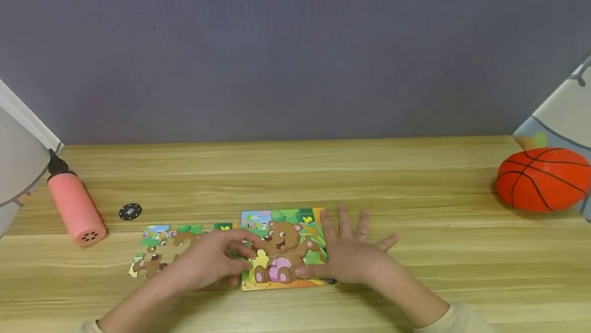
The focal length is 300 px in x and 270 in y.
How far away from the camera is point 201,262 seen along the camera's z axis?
361 millimetres

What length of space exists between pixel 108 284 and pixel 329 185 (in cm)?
40.5

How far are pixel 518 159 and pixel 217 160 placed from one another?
539 mm

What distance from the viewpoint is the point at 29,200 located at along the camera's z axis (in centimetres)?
51.8

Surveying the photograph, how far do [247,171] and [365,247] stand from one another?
285 mm

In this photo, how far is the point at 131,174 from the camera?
22.29 inches

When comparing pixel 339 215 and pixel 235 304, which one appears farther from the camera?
pixel 339 215

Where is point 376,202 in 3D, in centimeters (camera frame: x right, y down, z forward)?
(14.7, 7.3, 55.2)

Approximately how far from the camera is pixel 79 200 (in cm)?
47.8

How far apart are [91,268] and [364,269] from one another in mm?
408

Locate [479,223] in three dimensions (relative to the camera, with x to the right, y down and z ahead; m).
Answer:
(0.312, 0.108, 0.525)

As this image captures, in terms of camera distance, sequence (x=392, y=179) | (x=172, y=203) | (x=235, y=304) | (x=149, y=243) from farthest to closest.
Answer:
(x=392, y=179)
(x=172, y=203)
(x=149, y=243)
(x=235, y=304)

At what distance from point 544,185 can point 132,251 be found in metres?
0.661

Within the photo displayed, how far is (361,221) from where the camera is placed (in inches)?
19.80

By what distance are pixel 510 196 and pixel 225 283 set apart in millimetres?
497

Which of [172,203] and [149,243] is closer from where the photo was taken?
[149,243]

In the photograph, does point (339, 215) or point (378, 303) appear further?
point (339, 215)

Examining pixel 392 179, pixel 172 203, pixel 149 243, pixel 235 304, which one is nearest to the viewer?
pixel 235 304

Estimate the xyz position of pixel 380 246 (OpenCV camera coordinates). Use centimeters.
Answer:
(13.3, 13.8, 47.1)

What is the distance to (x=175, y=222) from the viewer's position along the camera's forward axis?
1.643 ft

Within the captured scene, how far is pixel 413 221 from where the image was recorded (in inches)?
20.56

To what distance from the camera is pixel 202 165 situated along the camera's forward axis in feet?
1.937

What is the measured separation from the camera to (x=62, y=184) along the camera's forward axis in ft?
1.609
